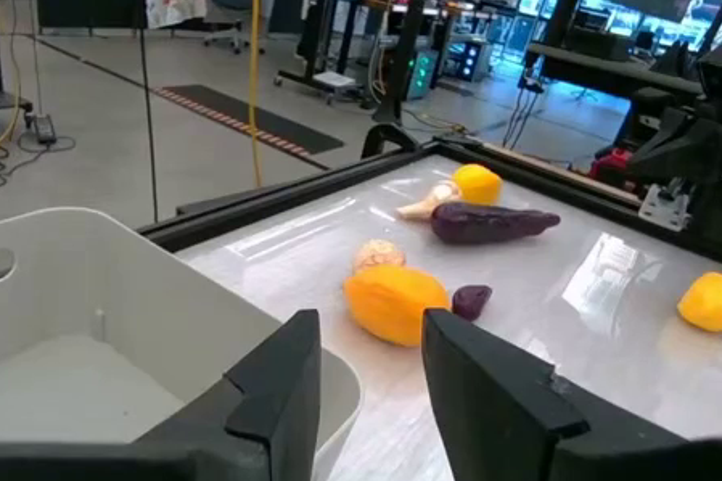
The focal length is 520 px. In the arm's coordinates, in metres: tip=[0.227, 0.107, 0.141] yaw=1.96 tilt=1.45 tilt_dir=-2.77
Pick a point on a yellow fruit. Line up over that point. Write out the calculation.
Yellow fruit: at (389, 291)
Where the gripper would land: below the image
Offset right in the image ≈ 0.056 m
Offset up in the image ≈ 0.208 m
Image right, in the arm's axes = (cos(yaw), sin(yaw)) = (cos(1.96), sin(1.96)) = (-0.379, 0.925)
Image up, in the arm's axes = (-sin(yaw), cos(yaw)) = (-0.925, -0.379)
Move = offset right × image right + offset up × image up = 0.056 × (-0.379, 0.925) + 0.208 × (-0.925, -0.379) = (-0.214, -0.027) m
New position = tip + move = (0.227, 0.107) + (-0.214, -0.027) = (0.013, 0.080) m
Distance to move = √((-0.214)² + (-0.027)²) = 0.216 m
Lined up already (within 0.02 m)? 0.216 ≥ 0.02, so no
